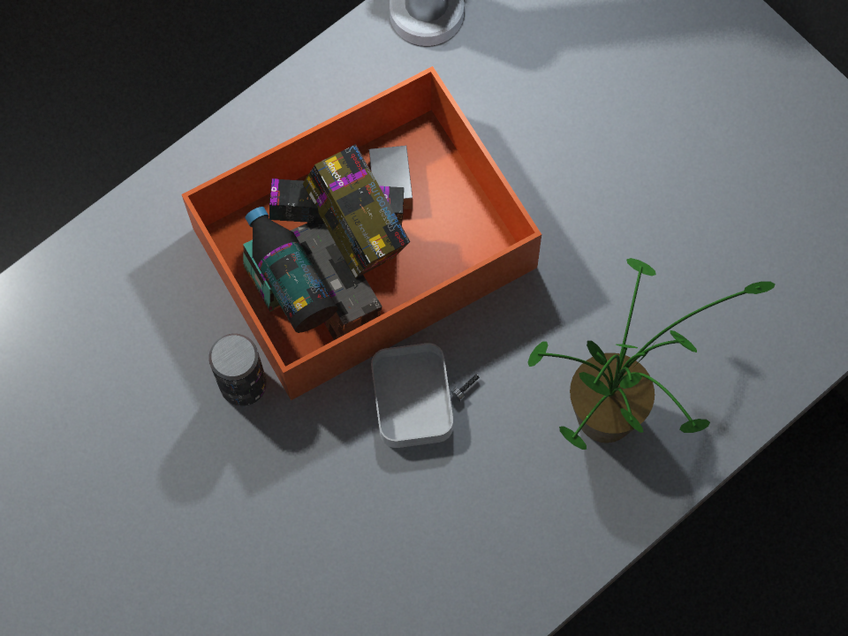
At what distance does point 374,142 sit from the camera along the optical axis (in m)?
2.533

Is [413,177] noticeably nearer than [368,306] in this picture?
No

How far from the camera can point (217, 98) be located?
3.597 meters

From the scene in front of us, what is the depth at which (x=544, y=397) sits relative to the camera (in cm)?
239.5

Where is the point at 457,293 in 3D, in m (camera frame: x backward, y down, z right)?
(-2.379, -0.034, 0.046)

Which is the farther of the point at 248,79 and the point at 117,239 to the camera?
the point at 248,79

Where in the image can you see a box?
[392,170]

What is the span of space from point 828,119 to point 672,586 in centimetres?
105.8

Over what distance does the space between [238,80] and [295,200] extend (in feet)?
4.291

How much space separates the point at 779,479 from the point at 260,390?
4.295ft

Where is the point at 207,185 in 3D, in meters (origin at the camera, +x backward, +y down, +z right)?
(-2.383, -0.183, -0.300)

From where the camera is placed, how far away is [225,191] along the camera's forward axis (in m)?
2.426

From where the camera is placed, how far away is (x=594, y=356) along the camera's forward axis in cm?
221.4

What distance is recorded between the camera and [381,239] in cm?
228.1

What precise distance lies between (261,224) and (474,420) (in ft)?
1.308

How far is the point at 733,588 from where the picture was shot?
3.223 meters

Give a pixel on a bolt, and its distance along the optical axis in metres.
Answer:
(459, 392), 2.380 metres

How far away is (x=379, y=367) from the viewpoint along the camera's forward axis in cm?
241.1

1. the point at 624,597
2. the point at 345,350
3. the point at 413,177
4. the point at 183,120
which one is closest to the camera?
the point at 345,350
